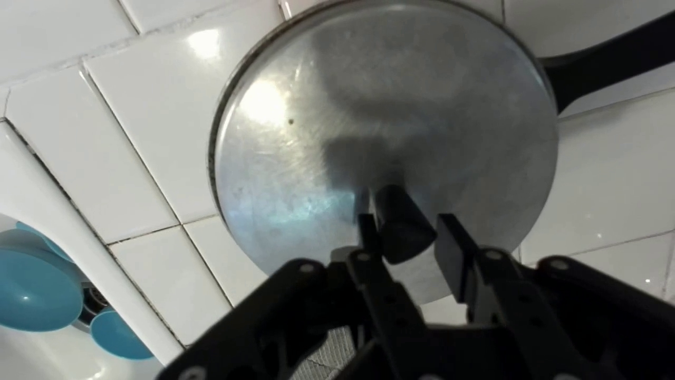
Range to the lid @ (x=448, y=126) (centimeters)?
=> It's about 15.5 cm away.
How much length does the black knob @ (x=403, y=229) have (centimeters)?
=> Somewhere around 3.2 cm.
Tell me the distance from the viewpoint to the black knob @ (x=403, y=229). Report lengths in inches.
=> Roughly 5.7 in from the viewpoint.
